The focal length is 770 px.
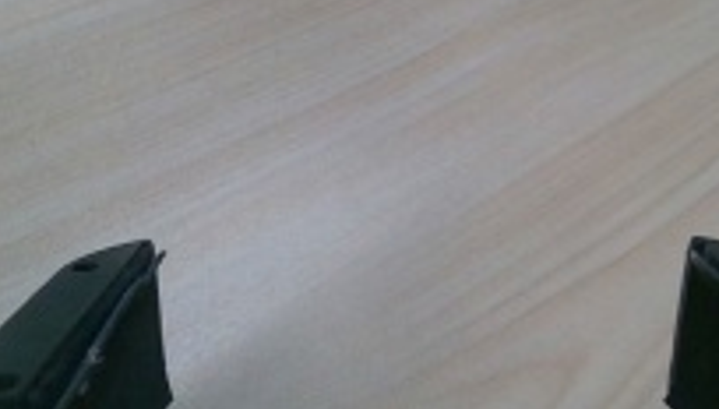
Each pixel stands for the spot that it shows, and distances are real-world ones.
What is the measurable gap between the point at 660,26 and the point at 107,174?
151 mm

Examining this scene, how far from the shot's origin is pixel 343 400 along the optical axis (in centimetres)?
13.6

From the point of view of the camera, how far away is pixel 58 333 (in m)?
0.073

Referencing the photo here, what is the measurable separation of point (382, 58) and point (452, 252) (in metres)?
0.050

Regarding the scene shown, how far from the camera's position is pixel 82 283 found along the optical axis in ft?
0.275

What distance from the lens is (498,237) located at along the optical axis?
0.162m

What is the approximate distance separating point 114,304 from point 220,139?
0.254 feet

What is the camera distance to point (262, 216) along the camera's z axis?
0.150 metres

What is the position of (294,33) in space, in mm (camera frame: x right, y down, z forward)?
(-15, -39, 176)

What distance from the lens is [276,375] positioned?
13.5 centimetres

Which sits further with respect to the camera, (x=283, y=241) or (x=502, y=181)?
(x=502, y=181)

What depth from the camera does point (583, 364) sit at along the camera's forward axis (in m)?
0.153

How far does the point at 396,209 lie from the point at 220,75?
0.047 m

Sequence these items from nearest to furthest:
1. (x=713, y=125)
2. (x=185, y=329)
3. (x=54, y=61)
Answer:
(x=185, y=329), (x=54, y=61), (x=713, y=125)

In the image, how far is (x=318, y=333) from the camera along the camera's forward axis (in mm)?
141

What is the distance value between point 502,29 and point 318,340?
0.318 ft

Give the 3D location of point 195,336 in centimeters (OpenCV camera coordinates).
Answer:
(-2.9, 2.4, 13.5)

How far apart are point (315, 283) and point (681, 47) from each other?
12.7 centimetres

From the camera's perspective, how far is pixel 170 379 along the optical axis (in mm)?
130

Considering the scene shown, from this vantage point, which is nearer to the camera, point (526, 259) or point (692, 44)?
point (526, 259)

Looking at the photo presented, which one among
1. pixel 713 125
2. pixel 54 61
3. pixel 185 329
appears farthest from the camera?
pixel 713 125

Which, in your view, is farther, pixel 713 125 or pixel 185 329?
pixel 713 125

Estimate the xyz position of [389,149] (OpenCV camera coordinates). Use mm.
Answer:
(6, -12, 167)
